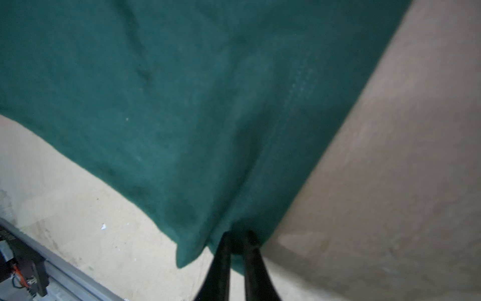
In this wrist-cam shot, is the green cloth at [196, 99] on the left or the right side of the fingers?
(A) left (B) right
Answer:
(A)
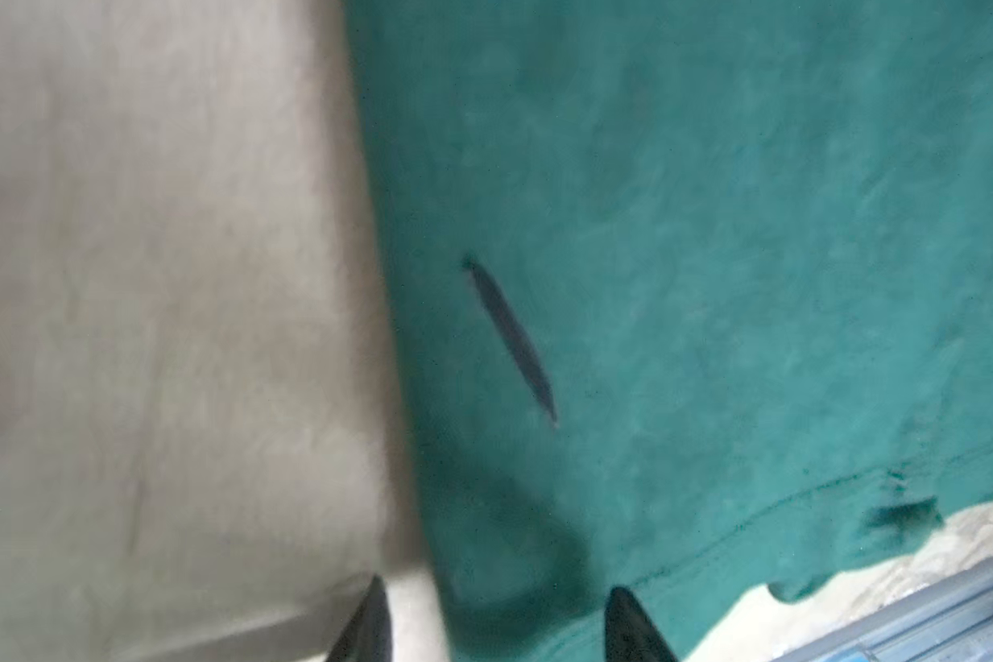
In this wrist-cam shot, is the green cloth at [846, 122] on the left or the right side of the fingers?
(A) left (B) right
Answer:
(B)
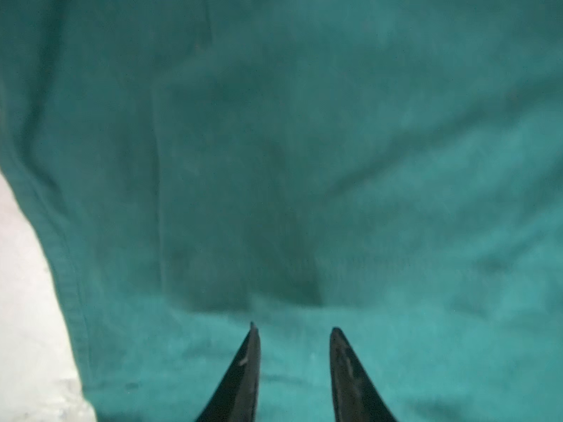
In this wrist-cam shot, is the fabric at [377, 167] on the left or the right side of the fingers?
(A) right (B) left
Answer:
(A)
